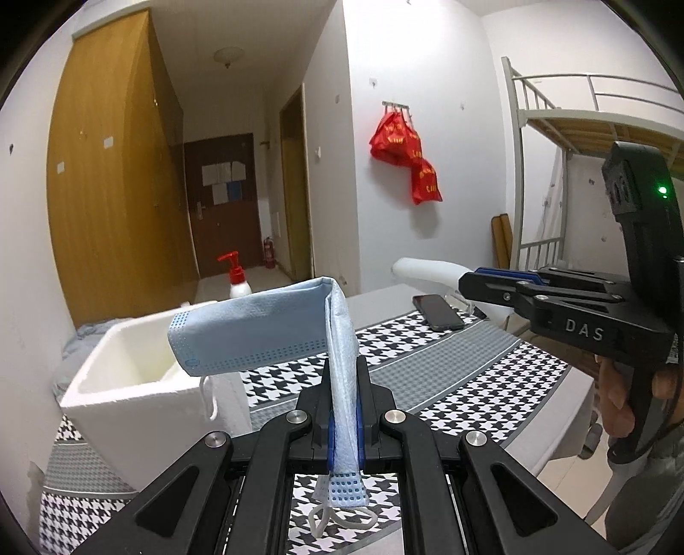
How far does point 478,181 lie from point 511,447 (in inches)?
83.10

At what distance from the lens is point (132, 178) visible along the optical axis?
1.029 meters

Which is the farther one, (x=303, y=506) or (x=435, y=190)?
(x=435, y=190)

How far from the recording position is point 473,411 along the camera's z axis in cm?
31.4

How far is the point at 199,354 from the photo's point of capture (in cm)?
11.2

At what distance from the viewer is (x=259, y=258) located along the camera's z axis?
3.882m

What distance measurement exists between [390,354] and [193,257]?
3.609 m

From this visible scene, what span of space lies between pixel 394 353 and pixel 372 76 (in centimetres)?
159.4

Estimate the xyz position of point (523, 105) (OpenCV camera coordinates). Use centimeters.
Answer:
(147.5, -158.5, 134.3)

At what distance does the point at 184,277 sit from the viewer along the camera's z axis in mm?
2423

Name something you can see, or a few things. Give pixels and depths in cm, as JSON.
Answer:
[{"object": "box", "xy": [128, 376], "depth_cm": 25.0}, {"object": "mask", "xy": [257, 329], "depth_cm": 11.3}]

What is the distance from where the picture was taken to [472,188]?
1.786 metres

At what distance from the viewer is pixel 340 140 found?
1.423 metres

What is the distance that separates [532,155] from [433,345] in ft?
7.489

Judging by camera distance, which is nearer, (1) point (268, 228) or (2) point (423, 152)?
(2) point (423, 152)

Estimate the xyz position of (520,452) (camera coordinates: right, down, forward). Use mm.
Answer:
(219, 194, 230)

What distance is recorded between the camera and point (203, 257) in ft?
11.413

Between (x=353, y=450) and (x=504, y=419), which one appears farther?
(x=504, y=419)
